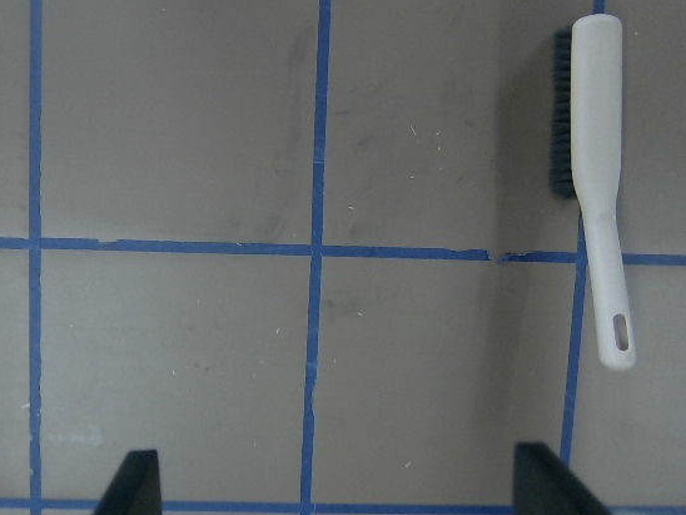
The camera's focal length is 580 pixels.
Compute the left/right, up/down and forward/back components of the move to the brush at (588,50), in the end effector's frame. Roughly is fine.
22 centimeters right / 18 centimeters up / 31 centimeters forward

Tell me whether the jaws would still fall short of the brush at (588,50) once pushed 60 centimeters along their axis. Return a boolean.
false

